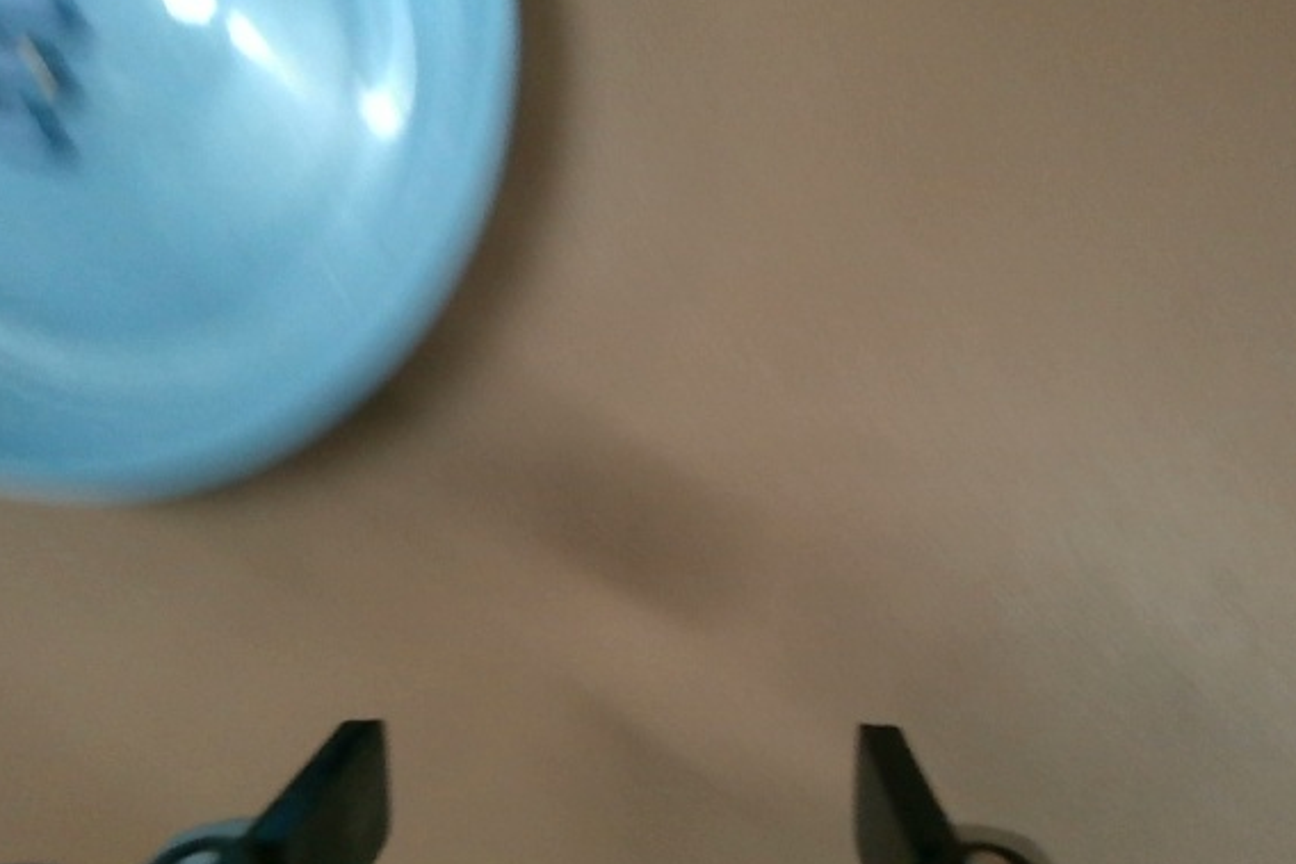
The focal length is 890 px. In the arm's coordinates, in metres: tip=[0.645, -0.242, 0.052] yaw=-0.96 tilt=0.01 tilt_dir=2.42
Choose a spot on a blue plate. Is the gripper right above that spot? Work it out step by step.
Blue plate: at (224, 106)
Going straight down, the gripper lands at: (637, 676)
Error right in the image ~ -0.091 m
Error up in the image ~ 0.138 m
Image right, in the arm's axes = (cos(yaw), sin(yaw)) = (cos(-0.96), sin(-0.96)) = (0.574, -0.819)
Image up, in the arm's axes = (-sin(yaw), cos(yaw)) = (0.819, 0.574)
Move = error right * image right + error up * image up = -0.091 * (0.574, -0.819) + 0.138 * (0.819, 0.574) = (0.061, 0.154) m
Target = tip + move = (0.645, -0.242) + (0.061, 0.154) = (0.706, -0.088) m
Distance to move = sqrt(0.061**2 + 0.154**2) = 0.166 m
Lined up (within 0.02 m)? 0.166 >= 0.02, so no
